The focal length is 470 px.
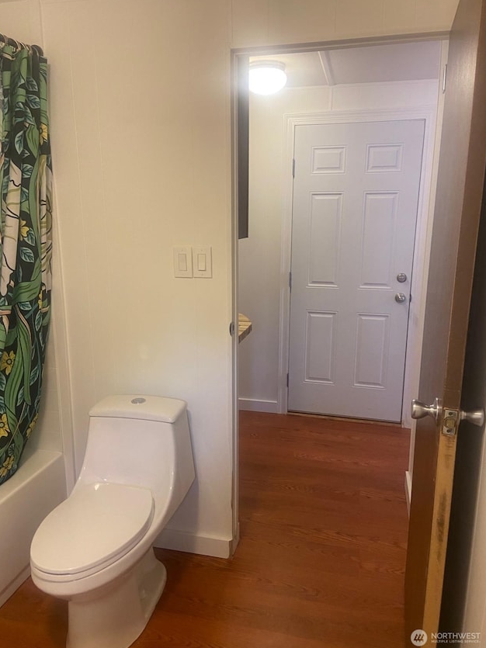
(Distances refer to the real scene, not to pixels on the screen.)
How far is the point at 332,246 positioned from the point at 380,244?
0.31 metres

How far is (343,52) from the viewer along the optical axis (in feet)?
7.78

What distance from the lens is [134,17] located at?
1.68 meters

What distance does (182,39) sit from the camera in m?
1.65

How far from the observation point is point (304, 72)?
271 centimetres

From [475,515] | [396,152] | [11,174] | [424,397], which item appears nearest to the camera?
[475,515]

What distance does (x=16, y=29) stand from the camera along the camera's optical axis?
1788 millimetres

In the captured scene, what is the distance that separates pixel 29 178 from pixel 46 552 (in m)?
1.28

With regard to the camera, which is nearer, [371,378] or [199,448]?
[199,448]

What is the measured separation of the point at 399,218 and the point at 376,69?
2.91ft

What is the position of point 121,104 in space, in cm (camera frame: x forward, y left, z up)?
(175, 45, 82)

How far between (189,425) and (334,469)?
1.15 m

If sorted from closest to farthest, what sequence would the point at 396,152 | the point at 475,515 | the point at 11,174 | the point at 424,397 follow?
the point at 475,515 → the point at 424,397 → the point at 11,174 → the point at 396,152

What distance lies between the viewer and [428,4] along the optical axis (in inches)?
56.8

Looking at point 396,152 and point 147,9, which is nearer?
point 147,9

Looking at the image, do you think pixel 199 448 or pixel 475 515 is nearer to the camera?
pixel 475 515

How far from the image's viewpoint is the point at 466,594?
3.82 ft

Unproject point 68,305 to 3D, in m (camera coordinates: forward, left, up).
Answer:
(1.96, 0.73, 0.08)

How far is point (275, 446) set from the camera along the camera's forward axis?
297cm

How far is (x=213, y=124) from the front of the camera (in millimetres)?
1683

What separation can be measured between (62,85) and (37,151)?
275 millimetres

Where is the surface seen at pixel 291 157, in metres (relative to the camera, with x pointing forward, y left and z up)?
(3.13, -0.32, 1.11)

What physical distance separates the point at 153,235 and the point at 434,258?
1.02m
